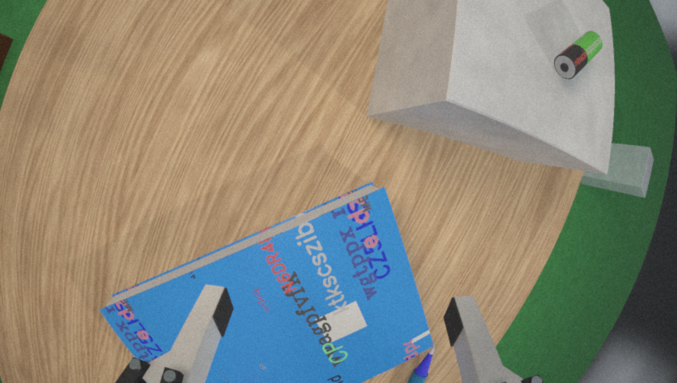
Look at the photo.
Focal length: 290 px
**Please tell me the depth of the book seen at (x=294, y=298) as seen from the camera. Use inches. Answer in a sentence.**
The distance from the camera to the book seen at (x=294, y=298) is 7.2in.

**What's the distance between the box seen at (x=499, y=77) and the book seen at (x=294, y=298) (inches)? Answer in a sentence.**
The vector from the box seen at (x=499, y=77) to the book seen at (x=294, y=298) has a length of 6.9in.

**The marker seen at (x=421, y=369) is further than pixel (x=377, y=359) by how much (inches)? Answer in a sentence.**
The range offset of the marker seen at (x=421, y=369) beyond pixel (x=377, y=359) is 1.3in.

**What depth does the camera see the box seen at (x=499, y=77) at (inches)? Answer in a sentence.**
Relative to the camera, the box seen at (x=499, y=77) sits at a depth of 4.3in.

**depth from camera for the battery seen at (x=578, y=55)
Use inches. Answer in a sentence.**
The estimated depth of the battery seen at (x=578, y=55) from the camera is 4.1in.

**Guess how far pixel (x=280, y=334) is from the lens. Use inches. Answer in a sentence.**
Pixel (x=280, y=334) is at a depth of 7.3in.

**How far is pixel (x=217, y=51) from me, looking through this camera (inches)? Answer in a sentence.**
From the lens, pixel (x=217, y=51) is about 6.5in away.

**Is pixel (x=503, y=170) out past 20in from the camera?**
no

